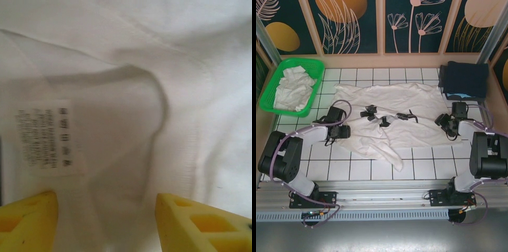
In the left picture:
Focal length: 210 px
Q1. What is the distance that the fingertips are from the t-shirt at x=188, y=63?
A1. 7.8 cm

